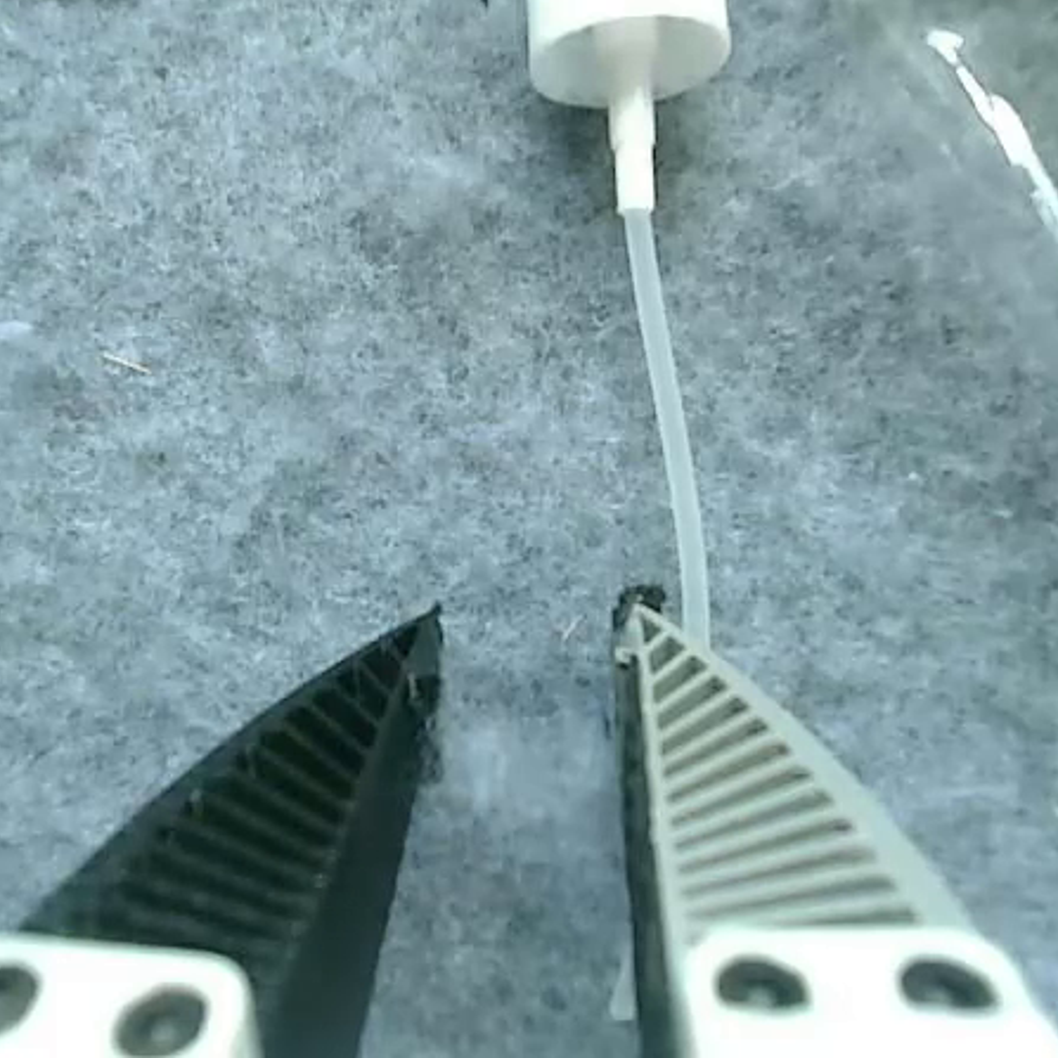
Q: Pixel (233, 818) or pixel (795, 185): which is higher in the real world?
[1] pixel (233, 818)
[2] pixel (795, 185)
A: 1
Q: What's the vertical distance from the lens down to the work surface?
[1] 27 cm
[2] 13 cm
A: 2
